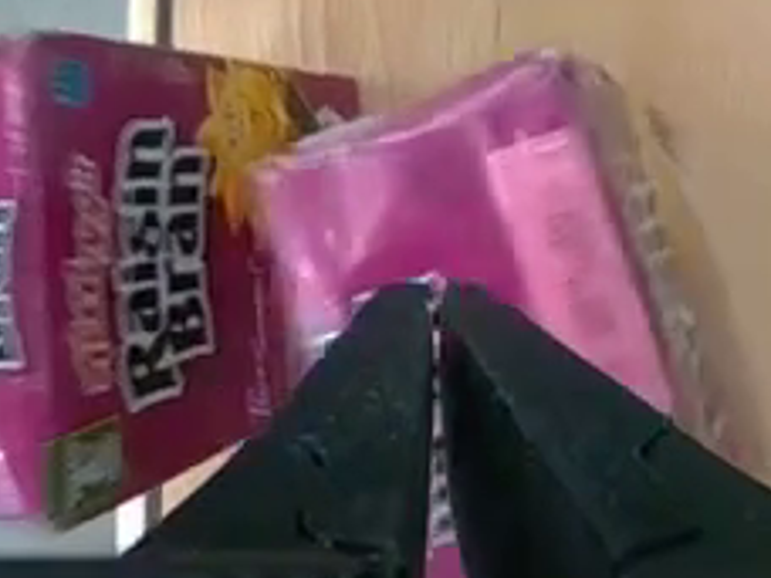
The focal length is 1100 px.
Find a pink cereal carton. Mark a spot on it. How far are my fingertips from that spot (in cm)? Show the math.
Where the fingertips would meet: at (435, 330), depth ≈ 11.0 cm
Pink cereal carton: at (49, 312), depth ≈ 15.6 cm
Ahead = object depth − fingertip depth = 15.6 − 11.0 = 4.6 cm
Right of the fingertips ≈ -5.1 cm
Down from the fingertips ≈ 0.6 cm
Distance = √(ahead² + right² + down²) = √(4.6² + (-5.1)² + 0.6²) = 6.9 cm
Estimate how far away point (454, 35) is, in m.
0.25
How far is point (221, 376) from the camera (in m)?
0.20
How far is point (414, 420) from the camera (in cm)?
7.5
